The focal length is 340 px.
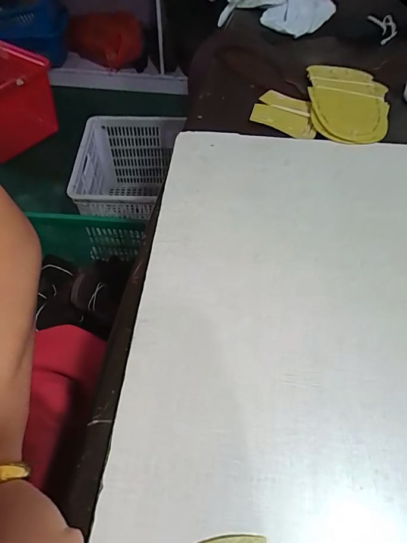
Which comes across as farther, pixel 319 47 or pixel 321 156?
pixel 319 47

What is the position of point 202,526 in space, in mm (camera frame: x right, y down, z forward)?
(-1, 141, 190)

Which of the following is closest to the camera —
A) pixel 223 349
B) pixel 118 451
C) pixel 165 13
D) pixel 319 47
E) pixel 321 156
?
pixel 118 451

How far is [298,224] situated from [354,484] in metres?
0.216

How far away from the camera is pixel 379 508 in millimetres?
198

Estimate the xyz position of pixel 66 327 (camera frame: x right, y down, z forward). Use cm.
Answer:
(-17.2, 7.1, 43.5)

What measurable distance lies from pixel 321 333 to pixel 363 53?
0.581m

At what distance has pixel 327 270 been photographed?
0.981 ft

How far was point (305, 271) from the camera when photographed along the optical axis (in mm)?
298

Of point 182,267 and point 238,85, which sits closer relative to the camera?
point 182,267

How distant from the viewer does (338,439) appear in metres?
0.220

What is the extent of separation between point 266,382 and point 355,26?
27.75 inches

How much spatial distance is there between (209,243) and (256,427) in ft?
0.525

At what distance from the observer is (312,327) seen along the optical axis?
0.268 metres

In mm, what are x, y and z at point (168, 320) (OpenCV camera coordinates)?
(-26, 37, 262)

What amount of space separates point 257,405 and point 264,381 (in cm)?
1.7

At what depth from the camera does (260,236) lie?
0.316 meters

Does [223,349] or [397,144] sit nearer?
[223,349]

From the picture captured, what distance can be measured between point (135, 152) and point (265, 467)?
133.1cm

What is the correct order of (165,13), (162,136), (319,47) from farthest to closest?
(165,13) > (162,136) > (319,47)

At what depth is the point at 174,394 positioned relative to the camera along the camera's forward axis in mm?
232

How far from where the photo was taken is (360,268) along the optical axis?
30.4cm

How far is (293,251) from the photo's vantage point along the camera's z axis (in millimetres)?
309
